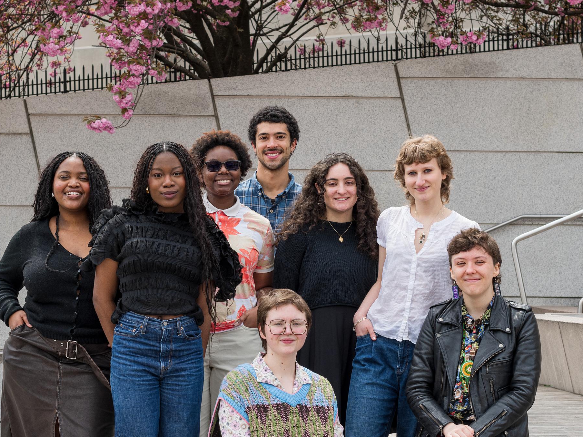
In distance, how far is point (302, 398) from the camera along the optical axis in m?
4.34

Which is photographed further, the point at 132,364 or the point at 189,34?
the point at 189,34

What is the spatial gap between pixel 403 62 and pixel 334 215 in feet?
23.2

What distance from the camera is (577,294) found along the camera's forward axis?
434 inches

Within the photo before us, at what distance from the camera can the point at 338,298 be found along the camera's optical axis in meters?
4.67

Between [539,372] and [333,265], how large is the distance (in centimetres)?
92

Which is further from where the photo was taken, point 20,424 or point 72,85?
point 72,85

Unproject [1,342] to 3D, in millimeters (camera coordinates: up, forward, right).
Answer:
(-1195, 10961, -2797)

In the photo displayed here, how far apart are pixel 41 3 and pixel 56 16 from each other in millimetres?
220

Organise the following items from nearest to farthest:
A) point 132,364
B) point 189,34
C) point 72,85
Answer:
point 132,364
point 72,85
point 189,34

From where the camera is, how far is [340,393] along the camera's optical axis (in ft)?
15.4

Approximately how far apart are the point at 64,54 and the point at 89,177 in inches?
278

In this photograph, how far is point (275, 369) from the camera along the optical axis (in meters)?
4.35

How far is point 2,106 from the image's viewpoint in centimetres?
1125

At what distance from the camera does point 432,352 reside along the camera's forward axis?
14.6 ft

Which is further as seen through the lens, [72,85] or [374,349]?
[72,85]

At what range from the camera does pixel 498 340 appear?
14.6 ft

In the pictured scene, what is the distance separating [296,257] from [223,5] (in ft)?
25.5

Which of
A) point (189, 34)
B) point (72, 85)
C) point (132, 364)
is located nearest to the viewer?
point (132, 364)

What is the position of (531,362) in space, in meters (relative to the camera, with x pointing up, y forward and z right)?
(-0.56, 4.43, 0.93)

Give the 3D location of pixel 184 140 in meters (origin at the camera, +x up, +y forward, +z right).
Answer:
(0.78, 11.33, -1.06)

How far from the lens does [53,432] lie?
4654 millimetres

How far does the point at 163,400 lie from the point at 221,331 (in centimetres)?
46
